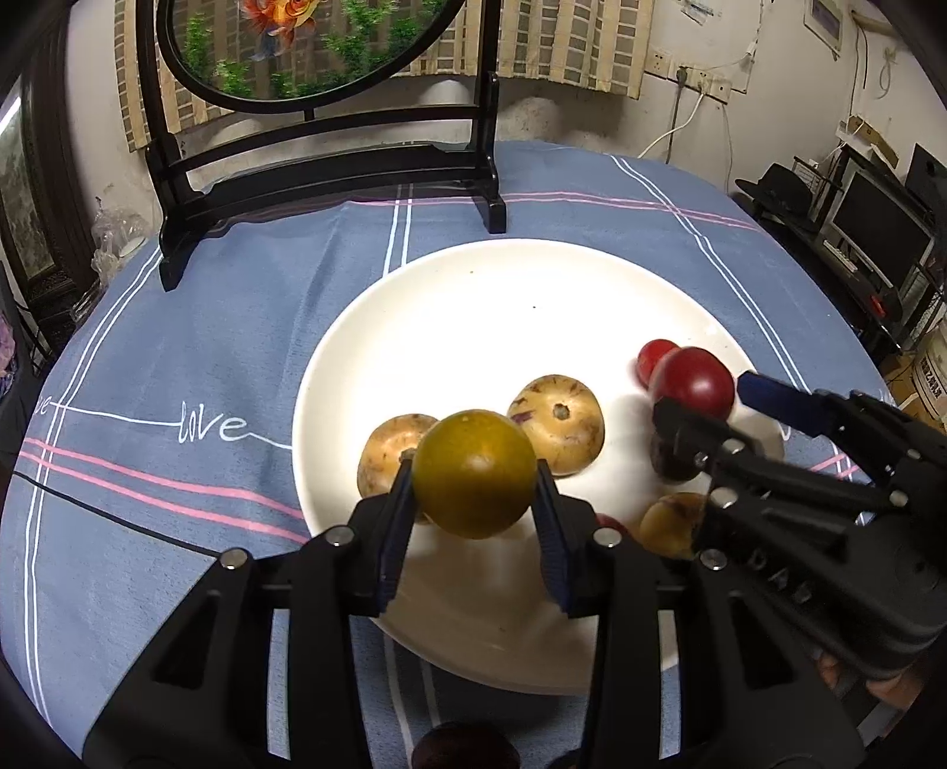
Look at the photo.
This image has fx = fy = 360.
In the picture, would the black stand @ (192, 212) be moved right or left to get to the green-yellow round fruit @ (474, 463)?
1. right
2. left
1
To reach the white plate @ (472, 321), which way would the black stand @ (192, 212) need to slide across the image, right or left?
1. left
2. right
2
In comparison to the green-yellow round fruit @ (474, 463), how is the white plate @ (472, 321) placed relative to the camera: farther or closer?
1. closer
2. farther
2
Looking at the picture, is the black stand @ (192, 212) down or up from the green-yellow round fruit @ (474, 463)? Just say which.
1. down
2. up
2
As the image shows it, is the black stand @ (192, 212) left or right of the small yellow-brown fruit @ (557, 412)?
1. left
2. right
1
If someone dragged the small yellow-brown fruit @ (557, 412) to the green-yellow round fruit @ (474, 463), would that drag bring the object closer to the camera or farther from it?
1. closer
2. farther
1
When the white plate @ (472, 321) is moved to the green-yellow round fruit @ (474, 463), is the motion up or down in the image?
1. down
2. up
1
